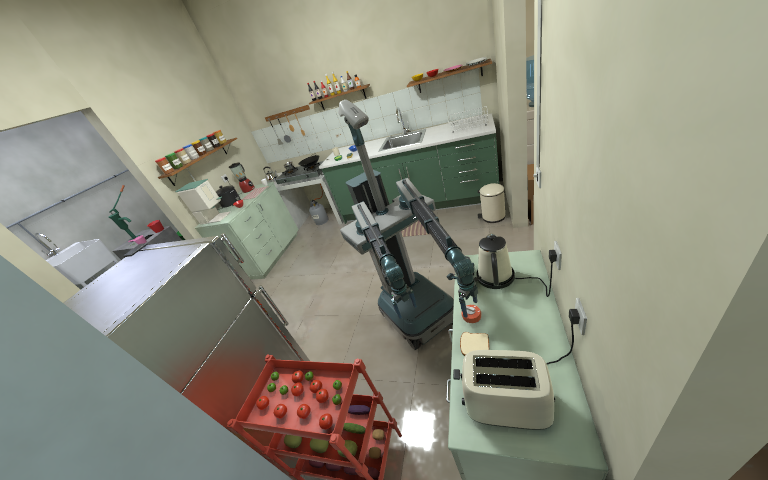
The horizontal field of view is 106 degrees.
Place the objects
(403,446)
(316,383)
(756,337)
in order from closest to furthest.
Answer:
(756,337) → (316,383) → (403,446)

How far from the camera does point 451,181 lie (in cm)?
347.9

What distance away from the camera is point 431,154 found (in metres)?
3.333

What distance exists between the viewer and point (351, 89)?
3548 millimetres

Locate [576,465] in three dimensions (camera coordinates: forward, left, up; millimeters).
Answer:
(832, -547, -640)

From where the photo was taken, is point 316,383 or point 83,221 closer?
point 316,383

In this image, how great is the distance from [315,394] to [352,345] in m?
1.108

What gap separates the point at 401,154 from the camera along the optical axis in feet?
11.185

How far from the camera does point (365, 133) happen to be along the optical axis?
3947mm

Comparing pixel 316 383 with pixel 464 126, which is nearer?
pixel 316 383

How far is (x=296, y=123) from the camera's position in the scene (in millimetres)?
4071

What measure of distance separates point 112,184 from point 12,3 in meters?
3.182

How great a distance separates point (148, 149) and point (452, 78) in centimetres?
331.1

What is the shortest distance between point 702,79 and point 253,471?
68.46 inches

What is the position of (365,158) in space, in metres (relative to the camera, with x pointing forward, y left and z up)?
(1.738, 0.110, 0.484)

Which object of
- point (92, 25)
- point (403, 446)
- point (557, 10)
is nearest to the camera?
point (557, 10)

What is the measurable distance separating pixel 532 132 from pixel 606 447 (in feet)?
9.323

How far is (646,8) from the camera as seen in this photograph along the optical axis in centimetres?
43.6

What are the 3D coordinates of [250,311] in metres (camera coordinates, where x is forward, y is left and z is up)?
(1.529, 0.697, -0.373)

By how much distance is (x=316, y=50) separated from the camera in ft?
11.386

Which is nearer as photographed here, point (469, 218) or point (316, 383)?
point (316, 383)

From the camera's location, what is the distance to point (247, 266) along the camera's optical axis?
3.554 metres

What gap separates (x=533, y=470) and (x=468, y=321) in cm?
53.3
